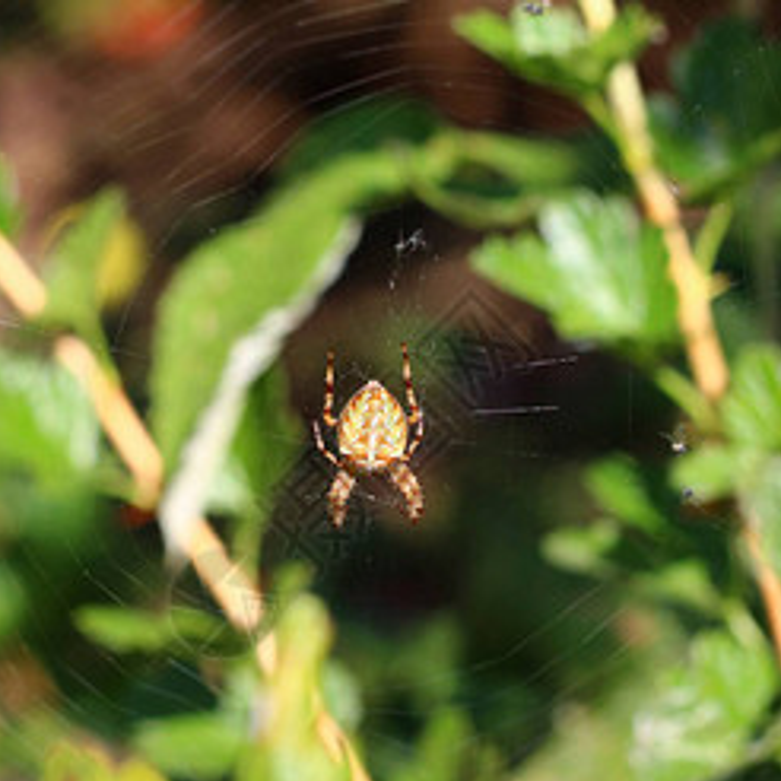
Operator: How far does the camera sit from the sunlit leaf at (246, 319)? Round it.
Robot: 26 cm.
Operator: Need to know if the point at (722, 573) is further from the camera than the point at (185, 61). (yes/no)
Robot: No.
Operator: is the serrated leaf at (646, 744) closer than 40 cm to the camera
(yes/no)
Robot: Yes.
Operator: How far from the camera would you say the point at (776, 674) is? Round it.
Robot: 31 cm.
